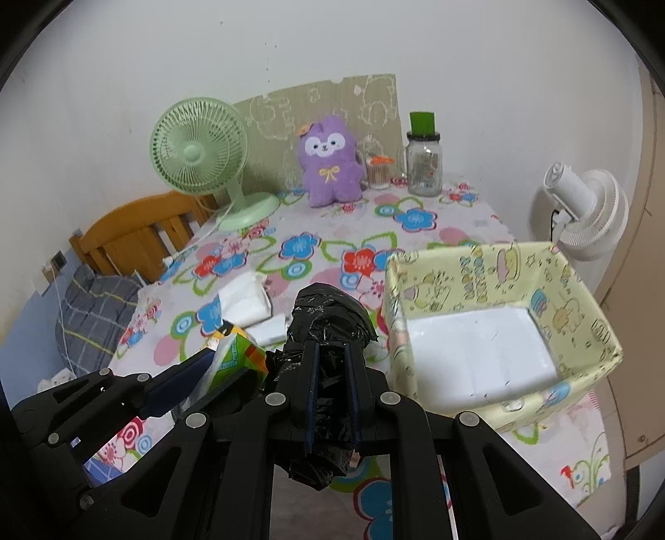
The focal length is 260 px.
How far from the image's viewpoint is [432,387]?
0.216 m

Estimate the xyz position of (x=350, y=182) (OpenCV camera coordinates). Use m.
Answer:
(0.042, -0.219, 0.519)

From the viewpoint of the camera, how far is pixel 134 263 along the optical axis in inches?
33.41

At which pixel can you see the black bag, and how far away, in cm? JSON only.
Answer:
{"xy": [328, 324], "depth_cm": 13.5}

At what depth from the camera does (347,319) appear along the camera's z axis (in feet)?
0.442

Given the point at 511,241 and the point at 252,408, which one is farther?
the point at 511,241

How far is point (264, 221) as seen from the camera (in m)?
0.555

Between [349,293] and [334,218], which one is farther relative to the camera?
[334,218]

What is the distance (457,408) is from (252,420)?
0.667 feet

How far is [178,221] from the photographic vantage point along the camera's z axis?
719 mm

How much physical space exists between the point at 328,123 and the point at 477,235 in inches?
16.42

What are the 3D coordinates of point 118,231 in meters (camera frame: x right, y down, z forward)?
(-0.838, -0.209, 0.740)

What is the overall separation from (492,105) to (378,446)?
75.2cm

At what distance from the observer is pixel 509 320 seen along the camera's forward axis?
0.796 ft

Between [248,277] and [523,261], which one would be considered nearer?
[523,261]

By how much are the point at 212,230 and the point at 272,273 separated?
282 millimetres

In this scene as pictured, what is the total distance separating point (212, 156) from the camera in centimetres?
40.6

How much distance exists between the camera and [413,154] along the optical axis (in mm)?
461
